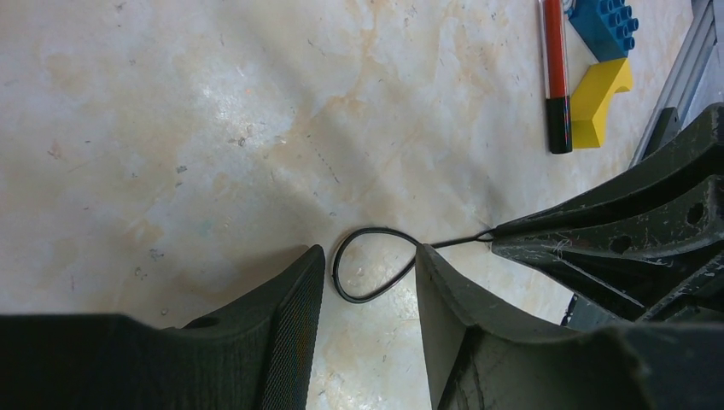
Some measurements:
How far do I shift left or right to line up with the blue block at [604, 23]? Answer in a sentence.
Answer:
The left/right gap between the gripper fingers and the blue block at [604, 23] measures 171 mm to the right.
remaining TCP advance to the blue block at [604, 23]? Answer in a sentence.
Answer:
The fingertips would draw level with the blue block at [604, 23] after a forward move of 189 mm.
